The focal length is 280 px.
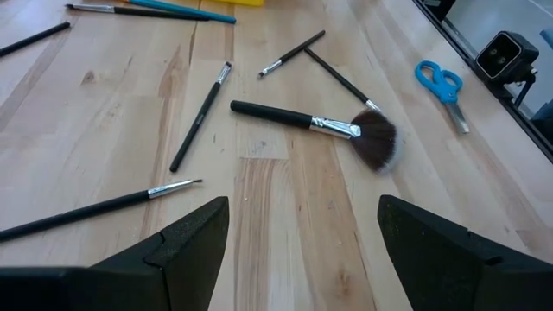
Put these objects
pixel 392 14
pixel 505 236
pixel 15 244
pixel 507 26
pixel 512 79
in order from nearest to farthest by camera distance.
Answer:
pixel 15 244, pixel 505 236, pixel 512 79, pixel 392 14, pixel 507 26

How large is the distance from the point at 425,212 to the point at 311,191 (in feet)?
0.397

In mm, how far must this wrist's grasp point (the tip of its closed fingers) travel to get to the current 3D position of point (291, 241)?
79

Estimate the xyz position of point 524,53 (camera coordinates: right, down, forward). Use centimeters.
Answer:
(27.5, -11.8, 31.1)

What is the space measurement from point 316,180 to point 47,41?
0.283 m

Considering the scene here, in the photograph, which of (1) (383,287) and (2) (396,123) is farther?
(2) (396,123)

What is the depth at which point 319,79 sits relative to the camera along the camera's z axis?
0.295 m

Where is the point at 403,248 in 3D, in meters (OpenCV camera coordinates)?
(0.039, 0.028, 0.088)

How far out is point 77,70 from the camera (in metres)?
0.244

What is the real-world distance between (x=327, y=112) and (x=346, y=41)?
5.85 inches

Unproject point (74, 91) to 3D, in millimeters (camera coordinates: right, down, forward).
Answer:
(-169, -56, 229)

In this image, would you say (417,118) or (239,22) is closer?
(417,118)

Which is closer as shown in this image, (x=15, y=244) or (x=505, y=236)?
(x=15, y=244)

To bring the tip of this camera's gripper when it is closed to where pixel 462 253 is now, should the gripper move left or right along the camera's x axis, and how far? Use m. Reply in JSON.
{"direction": "right", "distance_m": 0.032}

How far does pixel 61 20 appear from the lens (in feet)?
0.937

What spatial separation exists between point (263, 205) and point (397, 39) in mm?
328

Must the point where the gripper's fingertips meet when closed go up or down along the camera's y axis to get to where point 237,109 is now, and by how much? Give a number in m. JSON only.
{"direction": "up", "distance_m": 0.061}

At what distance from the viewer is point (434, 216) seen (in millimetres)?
85

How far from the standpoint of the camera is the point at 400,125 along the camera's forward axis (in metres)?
0.271

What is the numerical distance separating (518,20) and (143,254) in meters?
3.605

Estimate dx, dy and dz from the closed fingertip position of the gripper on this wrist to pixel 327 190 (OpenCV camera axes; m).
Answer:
(0.026, 0.005, 0.100)

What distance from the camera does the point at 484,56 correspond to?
1.157ft

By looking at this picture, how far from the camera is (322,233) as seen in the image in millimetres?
187

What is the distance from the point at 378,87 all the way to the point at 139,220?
0.859 feet

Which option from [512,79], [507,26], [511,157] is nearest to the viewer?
[511,157]

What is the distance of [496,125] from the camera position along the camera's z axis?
29.8 centimetres

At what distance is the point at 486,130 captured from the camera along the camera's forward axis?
29.1 cm
